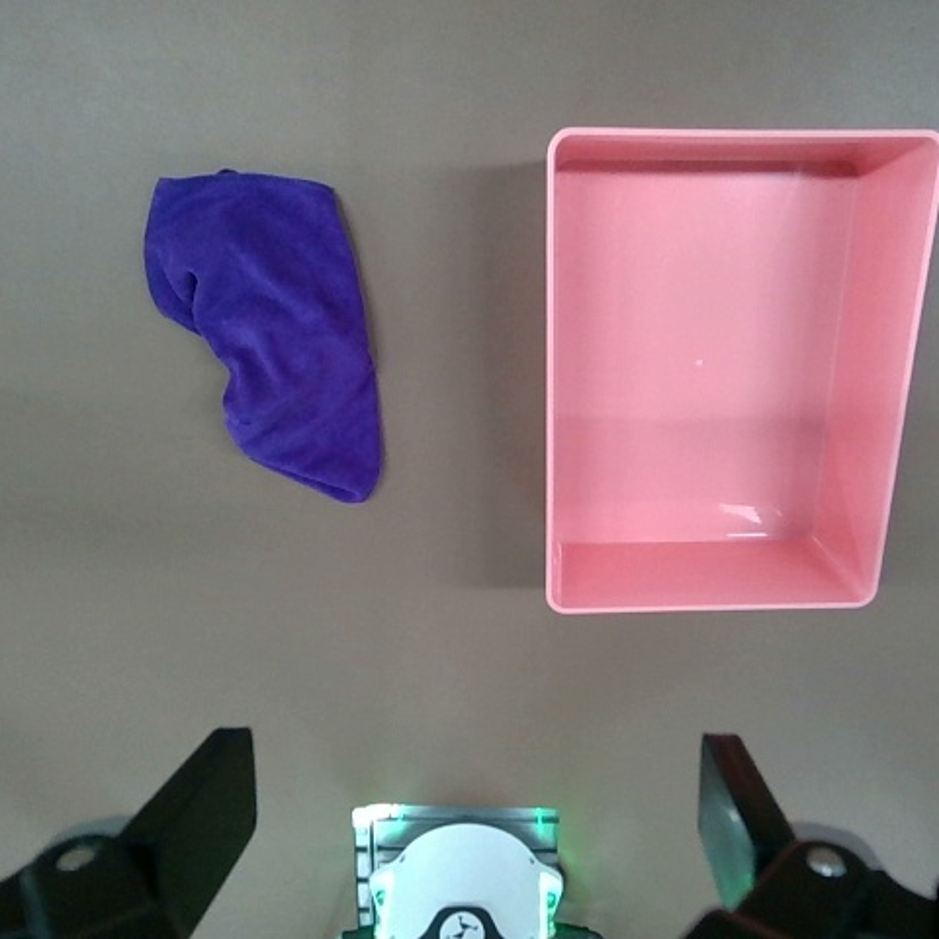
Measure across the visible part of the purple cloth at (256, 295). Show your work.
Physical size ≈ 21.9 cm
Edges: (239, 173), (282, 473)
Apparent size = √((282 - 239)² + (473 - 173)²) = 303 px
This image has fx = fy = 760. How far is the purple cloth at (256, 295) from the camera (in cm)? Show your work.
Distance from the camera = focal length · physical size / apparent size = 760 · 21.9 / 303 = 54.9 cm
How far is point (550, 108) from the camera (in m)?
0.53
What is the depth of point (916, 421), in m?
0.61
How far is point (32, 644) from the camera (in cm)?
65.4
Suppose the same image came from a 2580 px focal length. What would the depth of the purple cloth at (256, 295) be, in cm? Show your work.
Distance from the camera = focal length · physical size / apparent size = 2580 · 21.9 / 303 = 186.5 cm
